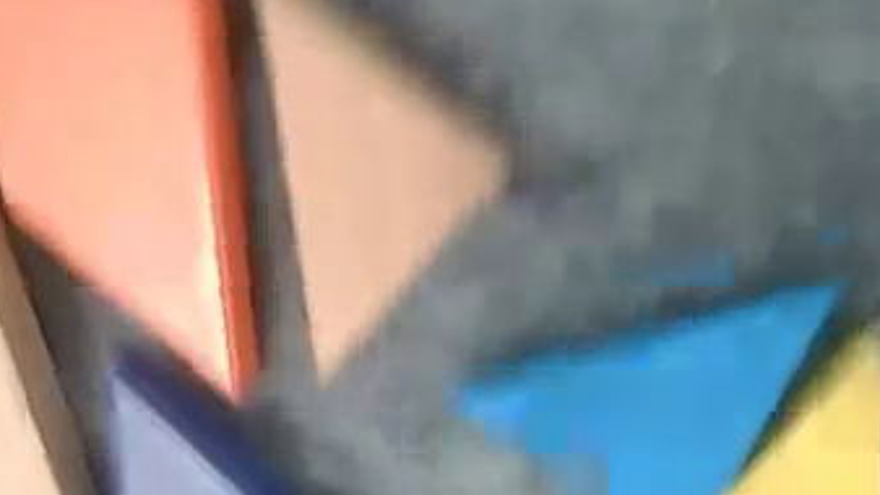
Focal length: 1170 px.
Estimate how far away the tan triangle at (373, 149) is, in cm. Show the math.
True size ~ 2.3 cm
Edge pixels: (283, 164), (489, 130)
Size in pixels = sqrt((489 - 283)**2 + (164 - 130)**2) = 209 px
Depth = focal length * true size / size in pixels = 1170 * 2.3 / 209 = 12.9 cm
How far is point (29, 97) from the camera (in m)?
0.129
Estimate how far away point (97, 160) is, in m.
0.132
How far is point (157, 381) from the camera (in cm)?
14.6
